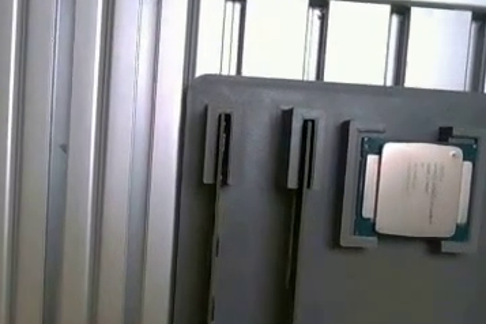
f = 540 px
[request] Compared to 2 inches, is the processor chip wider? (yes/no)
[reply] no
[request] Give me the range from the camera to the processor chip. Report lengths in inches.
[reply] approximately 9.5 inches
